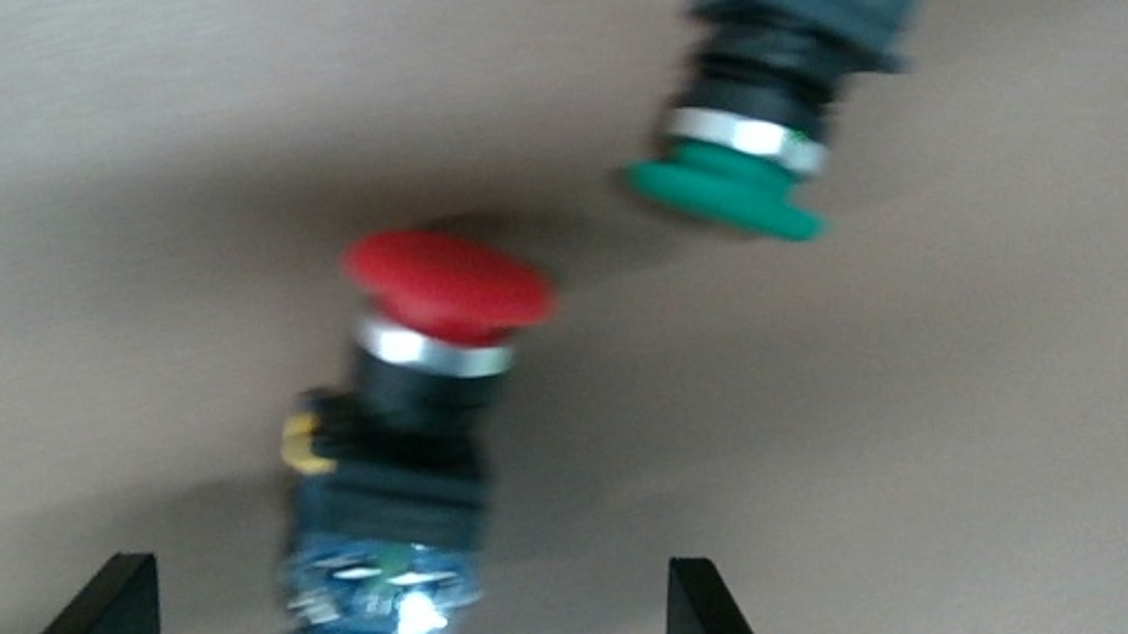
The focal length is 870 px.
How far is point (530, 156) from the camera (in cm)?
17.8
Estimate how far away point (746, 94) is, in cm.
16.0
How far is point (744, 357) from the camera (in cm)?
19.8
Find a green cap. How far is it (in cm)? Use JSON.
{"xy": [717, 183], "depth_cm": 15.9}
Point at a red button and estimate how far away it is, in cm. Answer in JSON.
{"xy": [446, 285], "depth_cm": 15.3}
